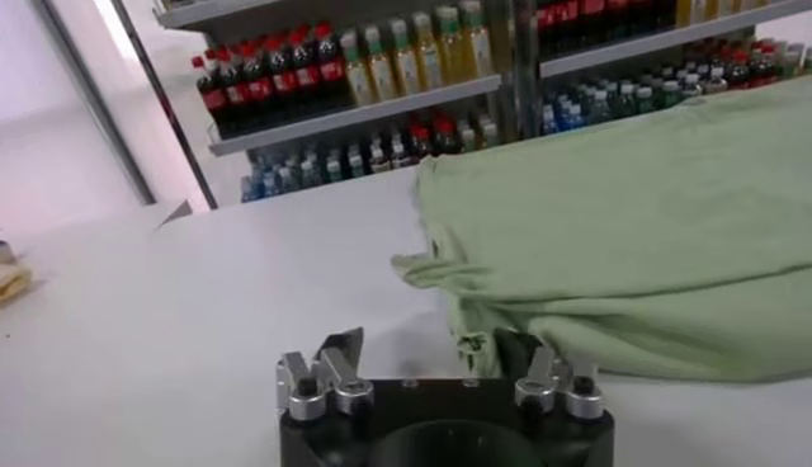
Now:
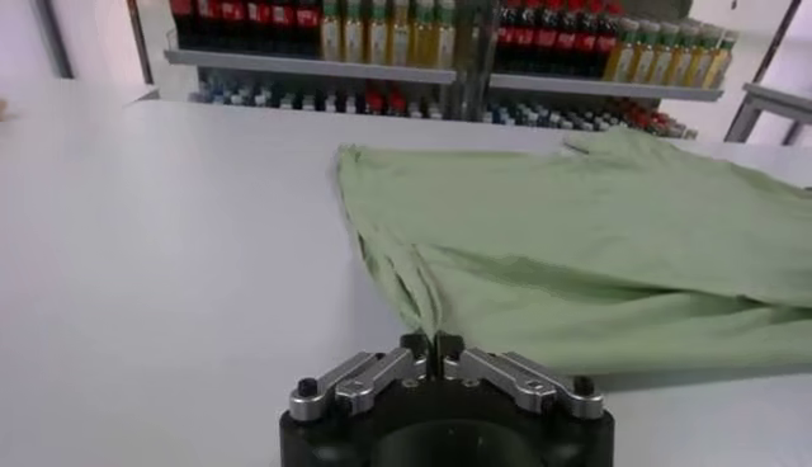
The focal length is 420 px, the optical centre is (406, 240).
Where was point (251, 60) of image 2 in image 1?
[289, 129]
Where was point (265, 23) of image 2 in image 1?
[293, 89]
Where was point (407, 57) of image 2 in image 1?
[443, 76]
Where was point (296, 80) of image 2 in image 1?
[337, 134]
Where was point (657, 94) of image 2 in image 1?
[749, 21]
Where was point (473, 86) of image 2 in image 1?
[523, 83]
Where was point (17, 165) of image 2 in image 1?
[23, 357]
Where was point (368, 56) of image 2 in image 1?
[402, 88]
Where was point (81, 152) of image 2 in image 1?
[94, 316]
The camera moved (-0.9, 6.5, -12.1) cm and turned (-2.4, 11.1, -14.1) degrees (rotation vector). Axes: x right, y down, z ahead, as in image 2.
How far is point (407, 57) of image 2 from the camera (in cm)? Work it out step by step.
Same point in image 1: (443, 76)
Lens distortion: small
Corrected for the turn = (443, 76) rotated by (2.4, -11.1, 14.1) degrees = (404, 61)
Shift in y = 61 − 57 = 4 px, too small to triangulate
Depth ≈ 133.0 cm
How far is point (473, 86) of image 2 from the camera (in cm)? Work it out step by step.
Same point in image 1: (523, 83)
Lens distortion: small
Corrected for the turn = (523, 83) rotated by (2.4, -11.1, 14.1) degrees = (476, 93)
Shift in y = 93 − 86 = 7 px, too small to triangulate
Depth ≈ 127.2 cm
